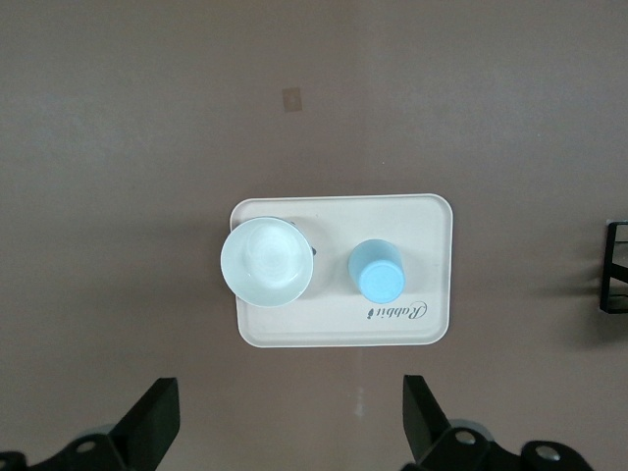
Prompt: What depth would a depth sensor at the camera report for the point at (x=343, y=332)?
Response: 56.4 cm

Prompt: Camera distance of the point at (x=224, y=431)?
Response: 60.6 cm

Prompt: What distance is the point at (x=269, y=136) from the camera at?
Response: 51.5 cm

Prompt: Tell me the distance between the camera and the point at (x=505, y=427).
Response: 59.1 cm

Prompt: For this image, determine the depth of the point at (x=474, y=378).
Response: 57.6 cm

